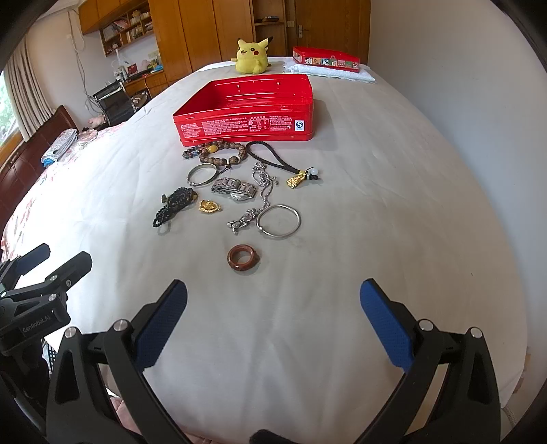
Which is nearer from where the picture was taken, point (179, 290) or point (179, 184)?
point (179, 290)

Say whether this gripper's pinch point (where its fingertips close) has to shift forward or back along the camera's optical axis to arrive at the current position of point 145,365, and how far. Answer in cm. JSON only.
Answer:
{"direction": "back", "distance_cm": 7.3}

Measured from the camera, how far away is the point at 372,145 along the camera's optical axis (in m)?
0.325

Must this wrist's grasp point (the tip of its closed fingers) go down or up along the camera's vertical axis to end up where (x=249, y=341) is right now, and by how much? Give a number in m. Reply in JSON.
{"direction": "down", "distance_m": 0.065}

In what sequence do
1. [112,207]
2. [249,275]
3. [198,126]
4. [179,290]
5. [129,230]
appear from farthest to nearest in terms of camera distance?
[198,126] > [112,207] > [129,230] > [249,275] > [179,290]

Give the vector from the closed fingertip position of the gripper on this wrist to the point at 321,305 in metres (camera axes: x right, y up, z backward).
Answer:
(0.042, -0.037, -0.048)

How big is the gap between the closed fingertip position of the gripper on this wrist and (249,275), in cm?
7.7

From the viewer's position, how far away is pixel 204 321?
173 millimetres

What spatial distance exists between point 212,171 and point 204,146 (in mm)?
73

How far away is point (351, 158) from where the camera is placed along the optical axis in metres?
0.302

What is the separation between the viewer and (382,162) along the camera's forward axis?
0.296 metres

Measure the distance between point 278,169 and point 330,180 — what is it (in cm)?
7.6

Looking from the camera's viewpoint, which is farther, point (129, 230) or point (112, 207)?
point (112, 207)

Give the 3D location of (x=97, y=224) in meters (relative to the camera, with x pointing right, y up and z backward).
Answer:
(-0.294, -0.001, -0.258)

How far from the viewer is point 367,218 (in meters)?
0.232

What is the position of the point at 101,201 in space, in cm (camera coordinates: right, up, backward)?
(-32.3, 4.3, -29.3)

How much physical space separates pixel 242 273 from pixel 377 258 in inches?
5.56

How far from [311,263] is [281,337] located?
78 mm

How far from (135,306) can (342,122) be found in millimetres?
461

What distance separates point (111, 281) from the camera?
0.198 m

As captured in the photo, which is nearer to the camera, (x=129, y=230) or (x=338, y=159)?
(x=129, y=230)

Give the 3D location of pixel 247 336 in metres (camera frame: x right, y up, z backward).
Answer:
(-0.023, -0.098, -0.164)

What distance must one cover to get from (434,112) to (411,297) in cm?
138.4

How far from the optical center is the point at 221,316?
0.176 metres

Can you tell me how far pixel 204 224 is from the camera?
24.2 centimetres

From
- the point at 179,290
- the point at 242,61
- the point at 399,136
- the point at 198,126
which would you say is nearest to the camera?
the point at 179,290

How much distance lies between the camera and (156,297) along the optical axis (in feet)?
0.617
